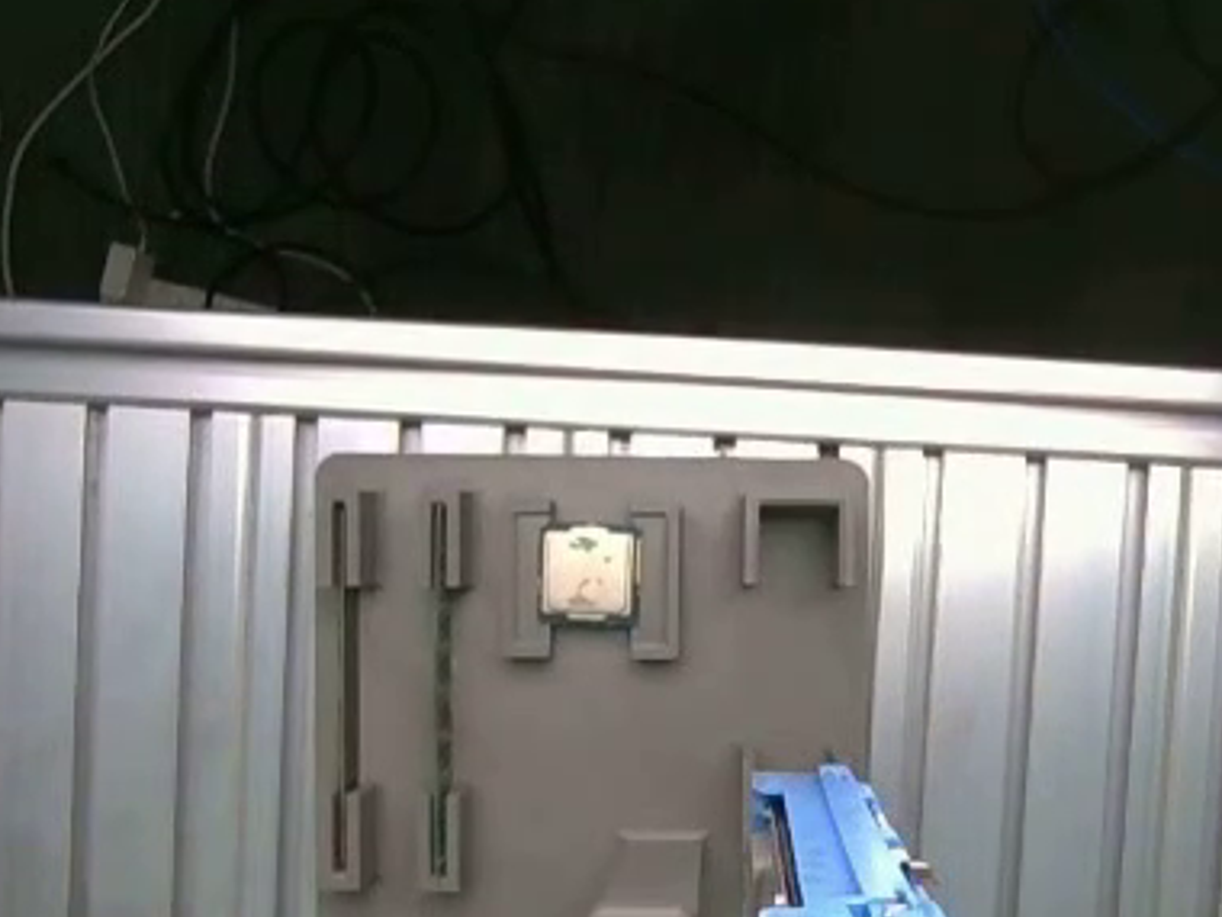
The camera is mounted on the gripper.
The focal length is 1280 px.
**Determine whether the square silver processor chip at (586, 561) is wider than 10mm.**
yes

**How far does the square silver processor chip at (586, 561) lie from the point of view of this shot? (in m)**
approximately 0.463m

